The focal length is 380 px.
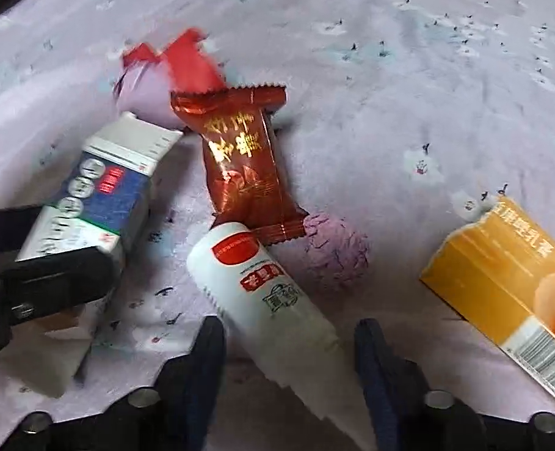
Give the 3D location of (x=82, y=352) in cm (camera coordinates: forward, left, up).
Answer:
(13.7, 8.3, -5.3)

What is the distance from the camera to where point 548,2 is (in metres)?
0.333

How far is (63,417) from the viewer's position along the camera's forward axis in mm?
126

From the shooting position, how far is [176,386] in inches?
3.26

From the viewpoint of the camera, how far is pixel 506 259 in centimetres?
13.0

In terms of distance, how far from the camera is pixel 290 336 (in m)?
0.113

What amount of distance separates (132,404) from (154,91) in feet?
0.478

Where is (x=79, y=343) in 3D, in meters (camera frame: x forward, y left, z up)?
(0.134, 0.082, -0.048)

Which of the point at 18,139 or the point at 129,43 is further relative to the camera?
the point at 129,43

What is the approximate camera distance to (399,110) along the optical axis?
210 millimetres

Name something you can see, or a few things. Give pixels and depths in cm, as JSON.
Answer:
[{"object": "pink crumpled ball", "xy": [335, 245], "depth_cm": 14.5}, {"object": "carton", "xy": [100, 200], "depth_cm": 13.6}, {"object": "orange box", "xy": [533, 310], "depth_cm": 11.5}, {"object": "dark red wrapper", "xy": [243, 163], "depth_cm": 15.0}, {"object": "white bottle", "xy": [271, 297], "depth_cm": 12.0}]

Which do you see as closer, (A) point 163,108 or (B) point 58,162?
(A) point 163,108

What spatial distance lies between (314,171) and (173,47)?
9.6 centimetres

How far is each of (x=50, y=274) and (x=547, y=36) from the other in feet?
1.464

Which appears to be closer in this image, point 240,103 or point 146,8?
point 240,103

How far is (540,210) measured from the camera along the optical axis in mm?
171

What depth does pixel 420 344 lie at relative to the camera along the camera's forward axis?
5.50 inches
